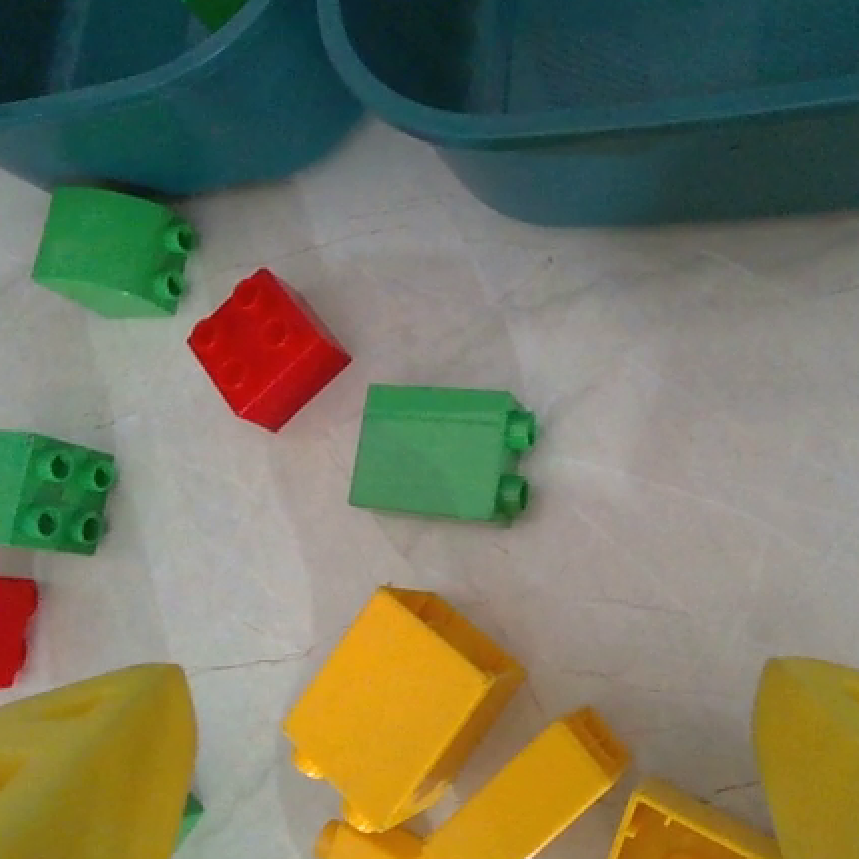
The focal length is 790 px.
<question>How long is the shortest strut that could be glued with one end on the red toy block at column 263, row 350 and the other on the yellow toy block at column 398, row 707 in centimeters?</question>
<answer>6.5</answer>
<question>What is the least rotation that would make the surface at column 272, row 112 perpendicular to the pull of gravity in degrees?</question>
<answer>81</answer>
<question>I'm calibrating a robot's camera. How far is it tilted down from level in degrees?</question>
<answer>64</answer>
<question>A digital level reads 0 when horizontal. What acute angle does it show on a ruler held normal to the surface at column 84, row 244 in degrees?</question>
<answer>64</answer>
